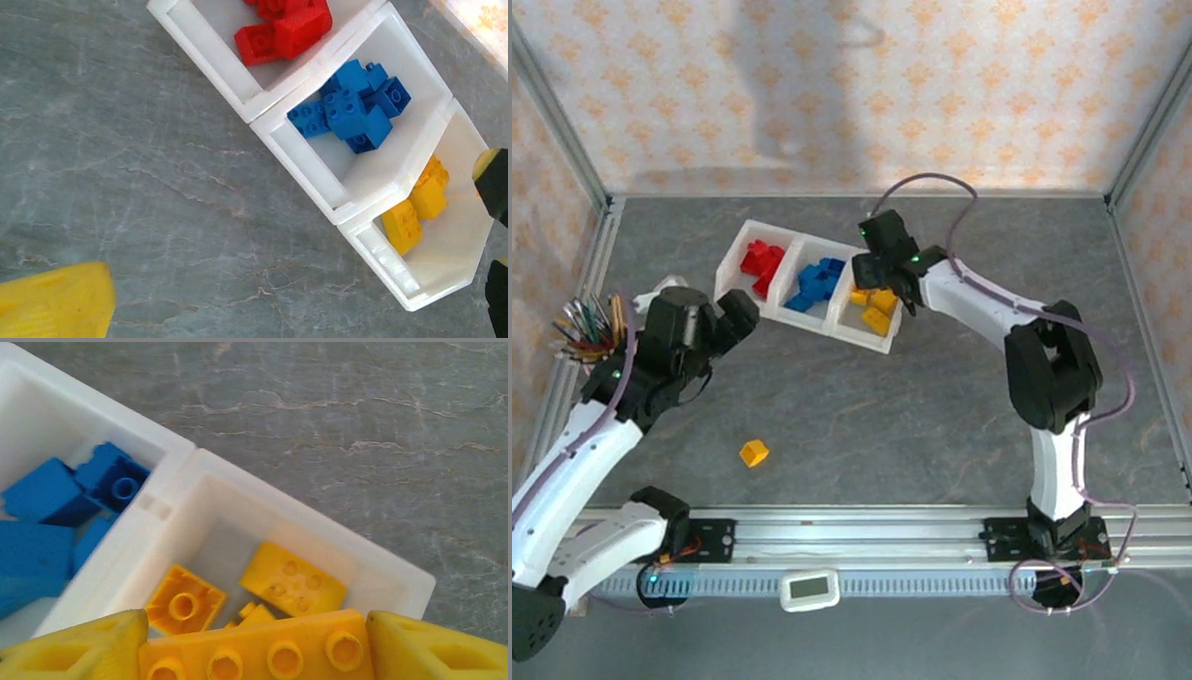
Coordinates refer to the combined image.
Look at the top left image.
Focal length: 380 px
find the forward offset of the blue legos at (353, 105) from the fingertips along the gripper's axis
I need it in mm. 254 millimetres
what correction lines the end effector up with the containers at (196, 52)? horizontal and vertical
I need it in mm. 79 millimetres to the left and 5 millimetres up
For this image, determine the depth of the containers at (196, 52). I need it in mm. 294 millimetres
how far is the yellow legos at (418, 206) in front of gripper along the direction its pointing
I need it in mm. 271 millimetres
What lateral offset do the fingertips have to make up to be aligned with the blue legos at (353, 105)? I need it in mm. 50 millimetres to the right
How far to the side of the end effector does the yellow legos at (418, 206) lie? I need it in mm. 131 millimetres to the right
